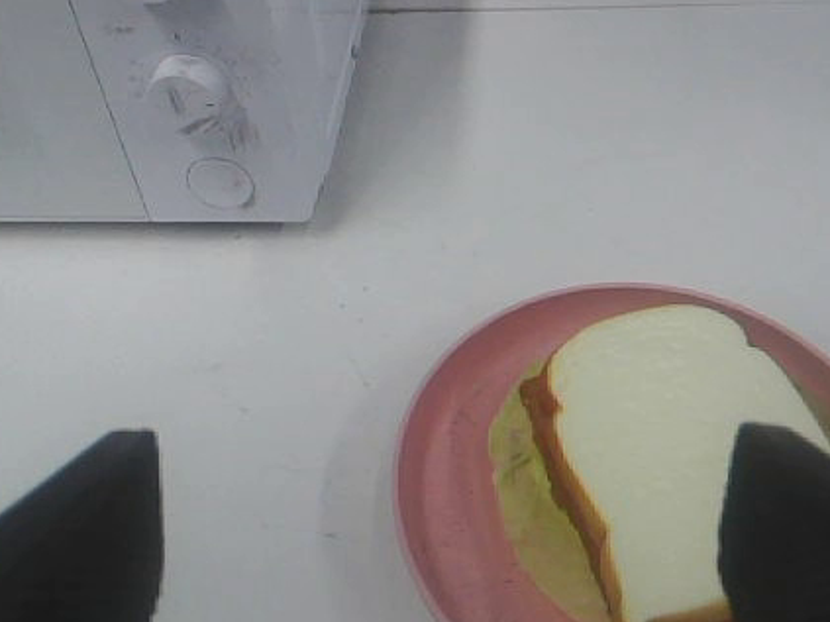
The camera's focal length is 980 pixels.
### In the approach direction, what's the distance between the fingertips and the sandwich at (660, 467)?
Roughly 8.6 in ahead of the tips.

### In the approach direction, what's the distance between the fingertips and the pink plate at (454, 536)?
Roughly 9.4 in ahead of the tips.

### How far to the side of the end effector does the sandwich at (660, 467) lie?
Around 3.5 in right.

